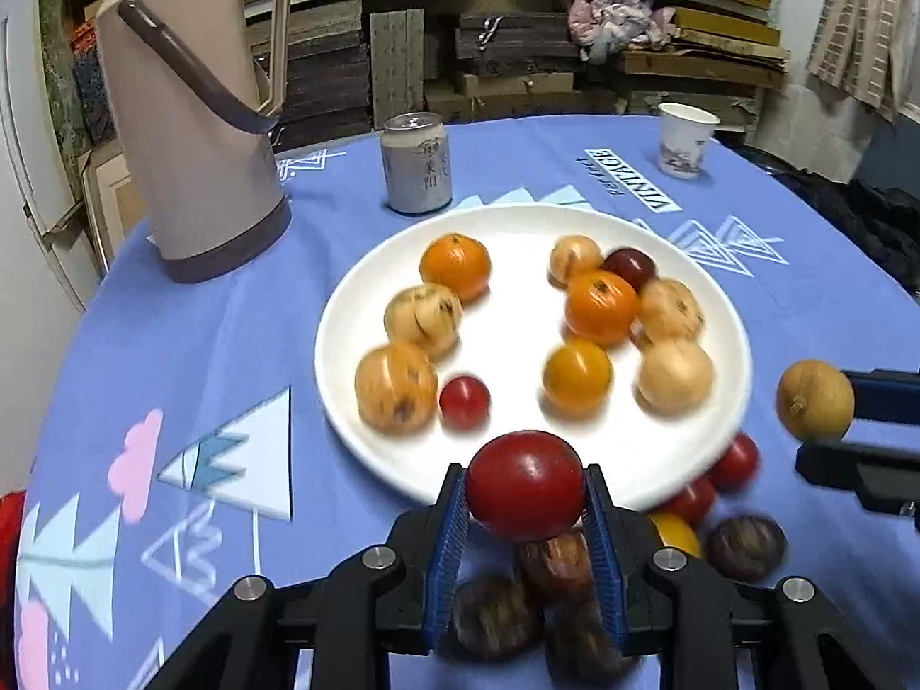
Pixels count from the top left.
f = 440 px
1. Picture this frame reflected across its horizontal center line. On which side of the brown round fruit at pixel column 816, row 399, right or left, does the red tomato at pixel column 525, row 484 land?
left
2. Compared with the left side of the image, does the right side show less or more of the brown round fruit at pixel column 816, row 399?
more
